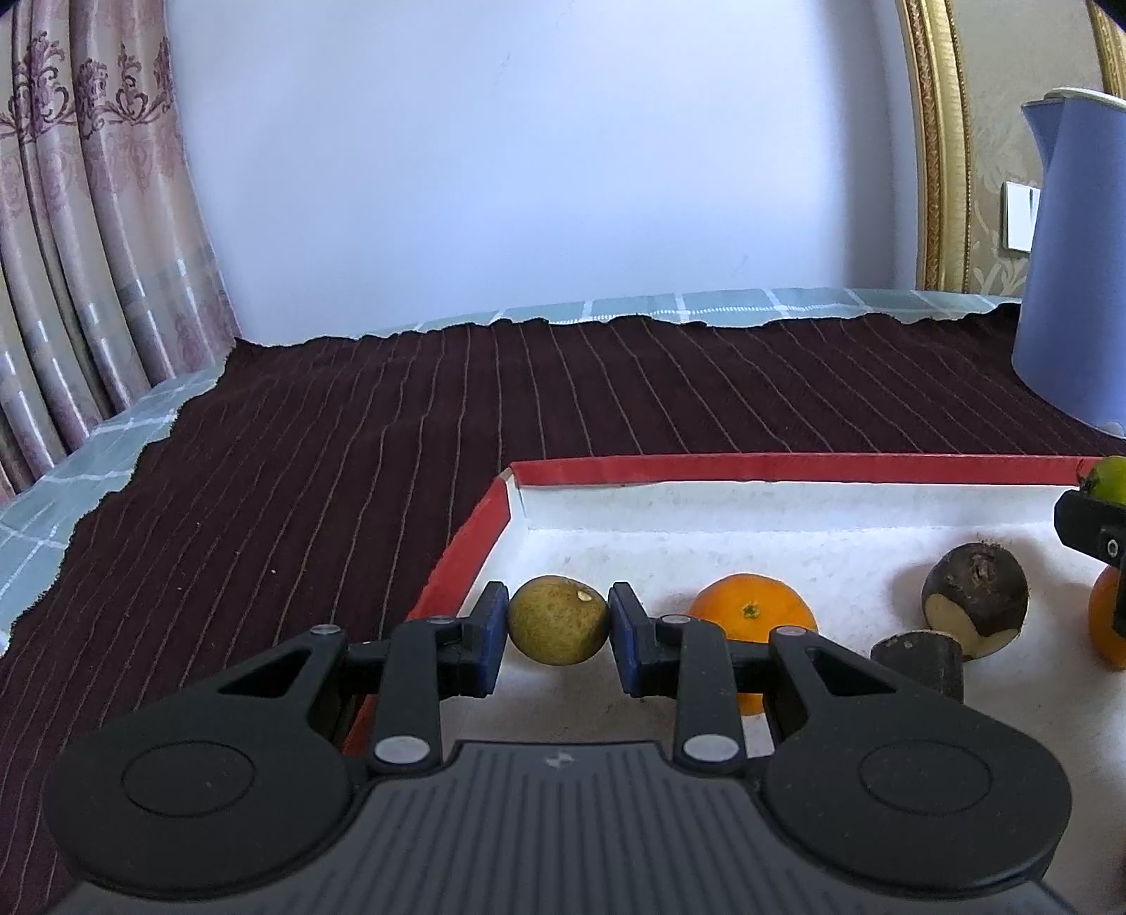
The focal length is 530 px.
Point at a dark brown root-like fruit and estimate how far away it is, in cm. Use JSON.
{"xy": [975, 598], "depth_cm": 12.6}
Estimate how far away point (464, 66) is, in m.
0.592
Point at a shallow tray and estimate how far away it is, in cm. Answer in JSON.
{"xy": [775, 468], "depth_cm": 19.0}
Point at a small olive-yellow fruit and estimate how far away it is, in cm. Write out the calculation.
Pixel: (558, 619)
Edge pixels: (558, 576), (558, 666)
Span in pixels = 666 - 576 = 90 px
Physical span ≈ 2.5 cm
Distance = focal length · physical span / span in pixels = 530 · 2.5 / 90 = 14.7 cm
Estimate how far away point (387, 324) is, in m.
0.869
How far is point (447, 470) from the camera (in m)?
0.285
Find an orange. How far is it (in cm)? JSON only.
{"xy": [751, 611], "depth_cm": 13.6}
